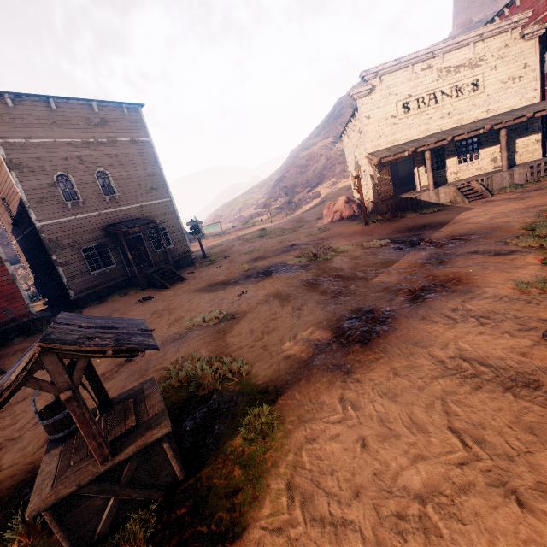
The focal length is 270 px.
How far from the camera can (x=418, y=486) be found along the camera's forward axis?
272 centimetres

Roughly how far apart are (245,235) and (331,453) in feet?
97.9

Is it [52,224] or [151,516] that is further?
[52,224]

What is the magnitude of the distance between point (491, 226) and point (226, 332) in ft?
33.8

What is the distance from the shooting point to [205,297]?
11375 mm

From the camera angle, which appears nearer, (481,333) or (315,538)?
(315,538)

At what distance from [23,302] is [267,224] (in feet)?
97.7

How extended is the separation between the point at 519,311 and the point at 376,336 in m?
2.50

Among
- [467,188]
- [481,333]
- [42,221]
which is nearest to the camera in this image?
[481,333]

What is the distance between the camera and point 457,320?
203 inches

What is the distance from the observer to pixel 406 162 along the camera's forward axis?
2520 centimetres

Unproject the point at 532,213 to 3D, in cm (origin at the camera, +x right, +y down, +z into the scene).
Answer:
(967, -225, 1020)

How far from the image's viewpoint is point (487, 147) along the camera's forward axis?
56.7ft

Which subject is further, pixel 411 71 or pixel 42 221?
pixel 411 71

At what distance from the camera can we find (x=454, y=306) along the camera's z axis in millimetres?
5660

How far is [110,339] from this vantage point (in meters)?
3.13

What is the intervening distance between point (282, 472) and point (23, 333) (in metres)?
14.1

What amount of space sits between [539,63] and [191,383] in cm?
2692

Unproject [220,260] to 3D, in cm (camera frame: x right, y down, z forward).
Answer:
(-381, -95, 1953)

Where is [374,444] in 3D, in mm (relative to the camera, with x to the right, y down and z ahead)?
(1205, 2039, 3254)

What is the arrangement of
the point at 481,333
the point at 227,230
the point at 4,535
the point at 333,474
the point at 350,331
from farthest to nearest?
the point at 227,230 > the point at 350,331 > the point at 481,333 > the point at 4,535 > the point at 333,474

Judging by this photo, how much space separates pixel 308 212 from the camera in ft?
117

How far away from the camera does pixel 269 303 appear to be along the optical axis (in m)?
8.48
